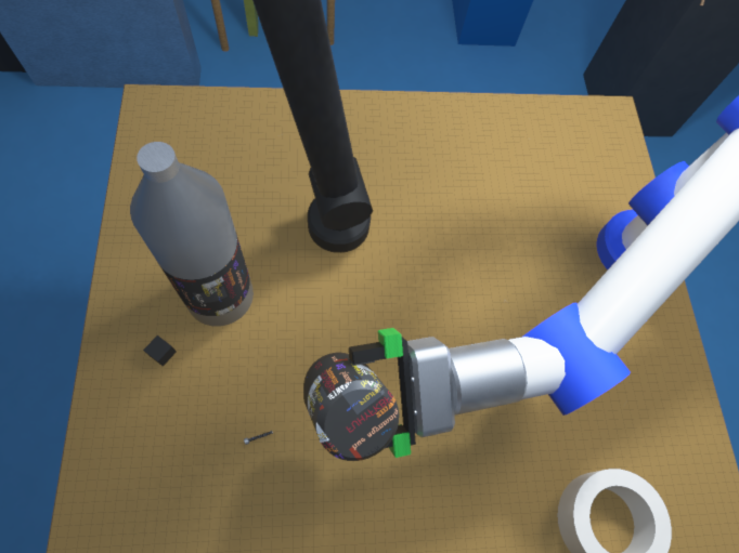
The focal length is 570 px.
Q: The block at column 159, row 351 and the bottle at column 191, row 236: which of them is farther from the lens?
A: the block
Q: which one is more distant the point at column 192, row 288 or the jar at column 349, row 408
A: the point at column 192, row 288
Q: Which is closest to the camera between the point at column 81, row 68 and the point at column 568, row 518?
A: the point at column 568, row 518
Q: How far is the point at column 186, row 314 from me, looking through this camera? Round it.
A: 74 cm
